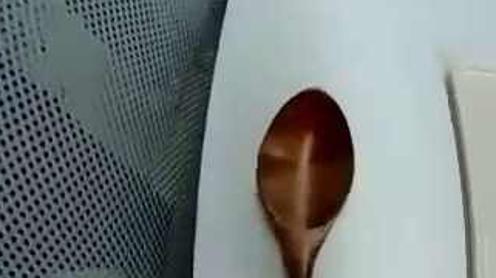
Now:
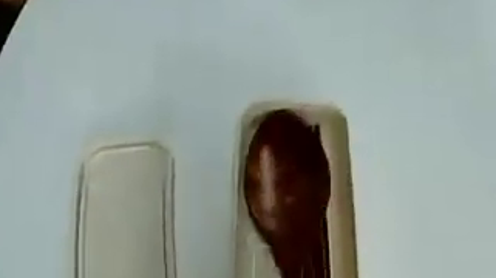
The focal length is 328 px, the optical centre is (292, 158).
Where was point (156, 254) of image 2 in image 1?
out of view
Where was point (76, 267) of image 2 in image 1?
[464, 177]
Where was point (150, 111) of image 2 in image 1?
[490, 48]
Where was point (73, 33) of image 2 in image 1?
out of view
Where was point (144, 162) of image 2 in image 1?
out of view
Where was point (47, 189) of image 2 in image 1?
[406, 93]
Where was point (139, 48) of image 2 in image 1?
out of view
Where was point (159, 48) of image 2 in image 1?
out of view
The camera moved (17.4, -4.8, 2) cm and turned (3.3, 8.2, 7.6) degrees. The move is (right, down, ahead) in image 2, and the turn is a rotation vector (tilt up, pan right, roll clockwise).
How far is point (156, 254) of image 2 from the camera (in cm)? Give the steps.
In image 1: out of view, so can't triangulate
Depth ≈ 14.2 cm
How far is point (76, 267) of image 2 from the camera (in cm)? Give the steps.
In image 1: (464, 177)
Lens distortion: too large to triangulate
Depth ≈ 13.4 cm
